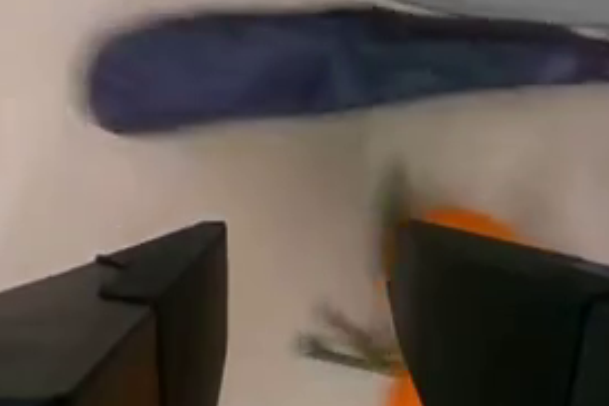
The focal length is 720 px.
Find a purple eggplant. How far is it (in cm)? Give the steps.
Location: (364, 74)
Edge pixels: (85, 82), (576, 32)
Apparent size = sqrt((576 - 85)^2 + (82 - 32)^2) = 494 px
Real size: about 17.6 cm
Distance = focal length * real size / apparent size = 720 * 17.6 / 494 = 25.7 cm
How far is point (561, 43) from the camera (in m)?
0.24
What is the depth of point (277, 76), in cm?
26.7
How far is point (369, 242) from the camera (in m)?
0.29
